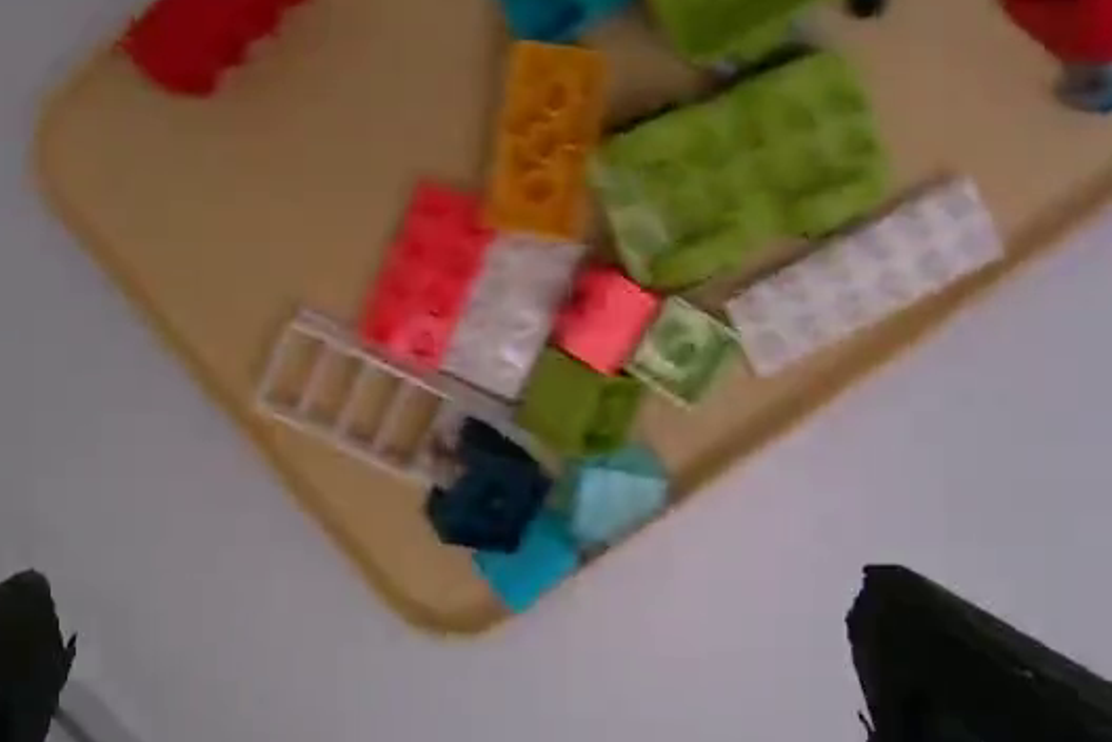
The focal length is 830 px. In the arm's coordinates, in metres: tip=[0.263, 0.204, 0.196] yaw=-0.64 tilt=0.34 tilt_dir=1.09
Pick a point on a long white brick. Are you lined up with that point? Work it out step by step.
Long white brick: at (864, 275)
Spot straight below the gripper: (491, 343)
Error right in the picture ≈ 0.136 m
Error up in the picture ≈ 0.025 m
Picture right, in the arm's axes = (cos(yaw), sin(yaw)) = (cos(-0.64), sin(-0.64)) = (0.802, -0.597)
Picture up, in the arm's axes = (-sin(yaw), cos(yaw)) = (0.597, 0.802)
Move = error right · picture right + error up · picture up = 0.136 · (0.802, -0.597) + 0.025 · (0.597, 0.802) = (0.124, -0.061) m
Target = tip + move = (0.263, 0.204) + (0.124, -0.061) = (0.387, 0.143) m
Distance to move = √(0.124² + (-0.061)²) = 0.138 m
Lined up (within 0.02 m)? 0.138 ≥ 0.02, so no
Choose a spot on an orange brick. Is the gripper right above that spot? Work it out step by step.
Orange brick: at (544, 138)
Spot straight below the gripper: (491, 343)
Error right in the picture ≈ 0.018 m
Error up in the picture ≈ 0.072 m
Picture right, in the arm's axes = (cos(yaw), sin(yaw)) = (cos(-0.64), sin(-0.64)) = (0.802, -0.597)
Picture up, in the arm's axes = (-sin(yaw), cos(yaw)) = (0.597, 0.802)
Move = error right · picture right + error up · picture up = 0.018 · (0.802, -0.597) + 0.072 · (0.597, 0.802) = (0.057, 0.047) m
Target = tip + move = (0.263, 0.204) + (0.057, 0.047) = (0.320, 0.251) m
Distance to move = √(0.057² + 0.047²) = 0.074 m
Lined up (within 0.02 m)? 0.074 ≥ 0.02, so no
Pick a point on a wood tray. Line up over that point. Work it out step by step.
Wood tray: at (186, 144)
Spot straight below the gripper: (491, 343)
Error right in the picture ≈ -0.116 m
Error up in the picture ≈ 0.073 m
Picture right, in the arm's axes = (cos(yaw), sin(yaw)) = (cos(-0.64), sin(-0.64)) = (0.802, -0.597)
Picture up, in the arm's axes = (-sin(yaw), cos(yaw)) = (0.597, 0.802)
Move = error right · picture right + error up · picture up = -0.116 · (0.802, -0.597) + 0.073 · (0.597, 0.802) = (-0.049, 0.128) m
Target = tip + move = (0.263, 0.204) + (-0.049, 0.128) = (0.214, 0.332) m
Distance to move = √((-0.049)² + 0.128²) = 0.137 m
Lined up before the move (within 0.02 m)? 0.137 ≥ 0.02, so no
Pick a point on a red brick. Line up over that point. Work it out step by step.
Red brick: at (217, 3)
Spot straight below the gripper: (491, 343)
Error right in the picture ≈ -0.090 m
Error up in the picture ≈ 0.116 m
Picture right, in the arm's axes = (cos(yaw), sin(yaw)) = (cos(-0.64), sin(-0.64)) = (0.802, -0.597)
Picture up, in the arm's axes = (-sin(yaw), cos(yaw)) = (0.597, 0.802)
Move = error right · picture right + error up · picture up = -0.090 · (0.802, -0.597) + 0.116 · (0.597, 0.802) = (-0.003, 0.147) m
Target = tip + move = (0.263, 0.204) + (-0.003, 0.147) = (0.260, 0.351) m
Distance to move = √((-0.003)² + 0.147²) = 0.147 m
Lined up before the move (within 0.02 m)? 0.147 ≥ 0.02, so no
